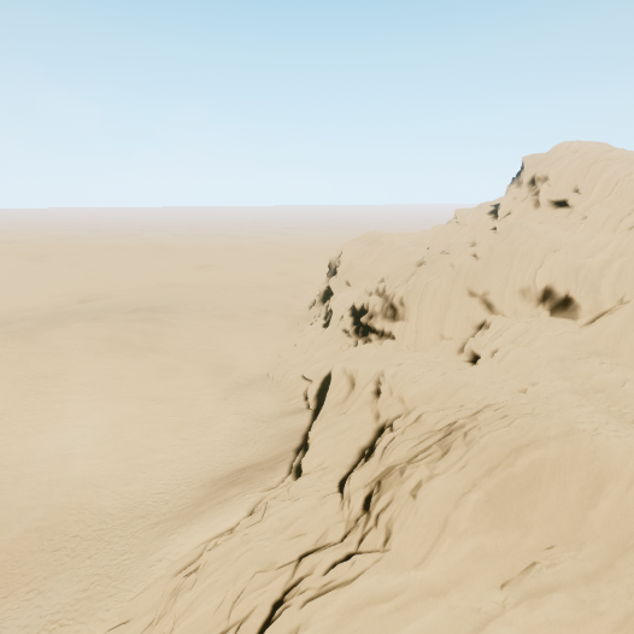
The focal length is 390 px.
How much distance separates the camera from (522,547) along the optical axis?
13.7 m

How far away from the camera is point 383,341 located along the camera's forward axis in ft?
116

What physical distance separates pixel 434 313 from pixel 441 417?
48.6 ft

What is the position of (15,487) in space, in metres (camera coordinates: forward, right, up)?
(26.05, -20.80, -11.74)

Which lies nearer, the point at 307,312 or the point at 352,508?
the point at 352,508

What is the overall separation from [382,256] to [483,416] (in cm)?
4439

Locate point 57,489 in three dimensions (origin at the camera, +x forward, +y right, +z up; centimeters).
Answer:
(2669, -1827, -1215)

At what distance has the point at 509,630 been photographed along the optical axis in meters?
11.7

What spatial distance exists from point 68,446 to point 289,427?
17.9 m

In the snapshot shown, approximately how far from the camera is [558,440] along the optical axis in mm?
14628

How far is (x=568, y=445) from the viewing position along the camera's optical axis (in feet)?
48.0

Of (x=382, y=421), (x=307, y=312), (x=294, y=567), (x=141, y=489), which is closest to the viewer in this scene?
(x=294, y=567)

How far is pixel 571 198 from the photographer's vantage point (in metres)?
34.6

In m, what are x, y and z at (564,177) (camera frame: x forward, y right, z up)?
(35.88, 22.62, 12.74)

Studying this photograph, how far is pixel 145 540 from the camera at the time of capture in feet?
78.4

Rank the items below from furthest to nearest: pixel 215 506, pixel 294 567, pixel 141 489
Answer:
pixel 141 489 → pixel 215 506 → pixel 294 567

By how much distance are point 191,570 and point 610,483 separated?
730 inches

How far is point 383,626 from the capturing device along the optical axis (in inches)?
463

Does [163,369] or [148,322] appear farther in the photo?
[148,322]

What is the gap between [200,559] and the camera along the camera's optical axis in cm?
1935

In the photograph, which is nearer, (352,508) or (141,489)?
(352,508)

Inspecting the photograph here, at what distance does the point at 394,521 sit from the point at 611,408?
14.4 m

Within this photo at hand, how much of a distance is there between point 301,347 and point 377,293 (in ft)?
52.2
